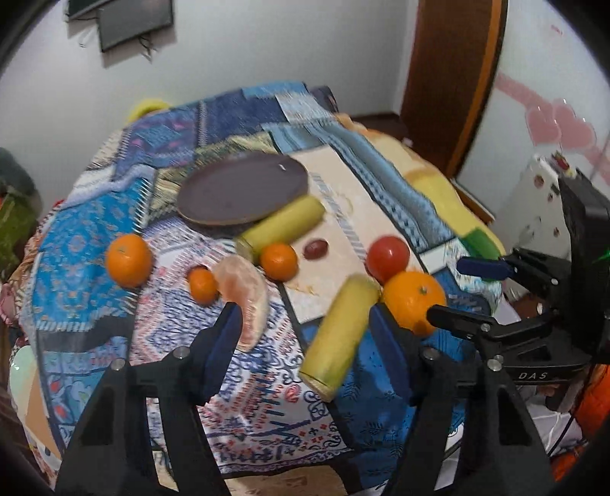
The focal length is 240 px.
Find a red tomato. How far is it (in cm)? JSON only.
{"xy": [388, 255], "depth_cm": 22.5}
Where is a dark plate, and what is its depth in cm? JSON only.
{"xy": [242, 188], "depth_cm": 32.2}
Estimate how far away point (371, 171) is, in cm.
37.0
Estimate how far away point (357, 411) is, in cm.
14.6
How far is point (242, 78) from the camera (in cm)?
108.6
